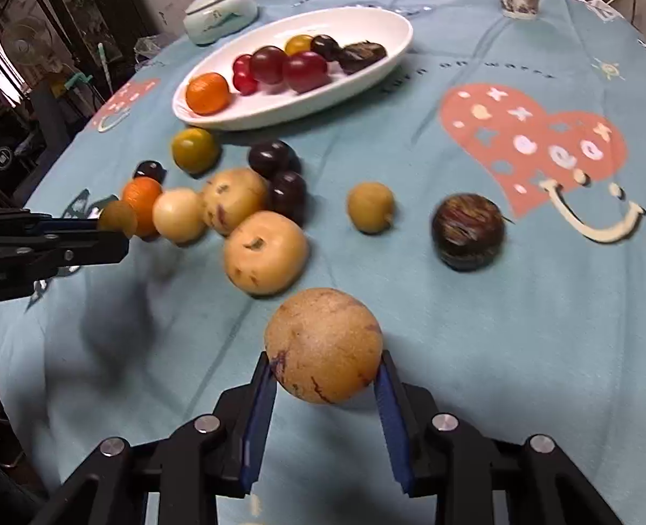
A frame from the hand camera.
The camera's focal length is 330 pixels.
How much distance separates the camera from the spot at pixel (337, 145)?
0.229 meters

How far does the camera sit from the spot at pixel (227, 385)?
0.160 meters

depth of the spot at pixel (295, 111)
0.229 meters

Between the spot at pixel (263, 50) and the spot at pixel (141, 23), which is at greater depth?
the spot at pixel (141, 23)

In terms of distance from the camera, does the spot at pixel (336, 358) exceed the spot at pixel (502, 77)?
no

